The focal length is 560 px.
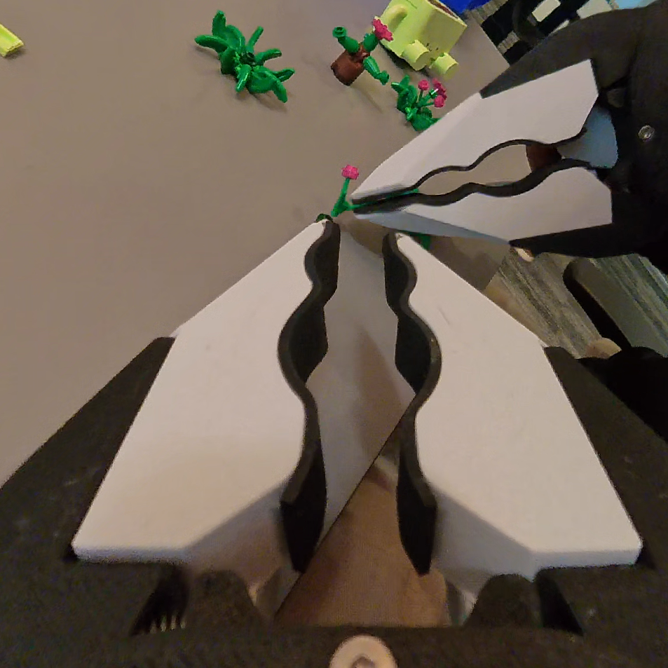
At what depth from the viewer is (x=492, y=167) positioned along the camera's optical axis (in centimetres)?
43.4

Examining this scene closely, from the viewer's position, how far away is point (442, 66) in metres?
0.417

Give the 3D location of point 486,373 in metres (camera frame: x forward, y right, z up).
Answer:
(0.088, 0.024, -0.006)

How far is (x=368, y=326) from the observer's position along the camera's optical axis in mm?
226

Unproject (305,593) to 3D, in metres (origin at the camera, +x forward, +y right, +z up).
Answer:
(0.156, -0.007, -0.067)

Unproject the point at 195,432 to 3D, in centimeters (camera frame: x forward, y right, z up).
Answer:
(8.1, -1.9, -1.3)

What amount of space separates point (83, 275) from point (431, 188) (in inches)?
9.06

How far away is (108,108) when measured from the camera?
7.35 inches

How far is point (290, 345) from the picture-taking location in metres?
0.099

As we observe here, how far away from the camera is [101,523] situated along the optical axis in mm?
71

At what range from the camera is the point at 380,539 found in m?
0.182

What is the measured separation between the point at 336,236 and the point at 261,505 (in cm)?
7.7

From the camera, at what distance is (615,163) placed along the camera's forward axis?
8.22 inches

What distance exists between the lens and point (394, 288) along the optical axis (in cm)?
12.8
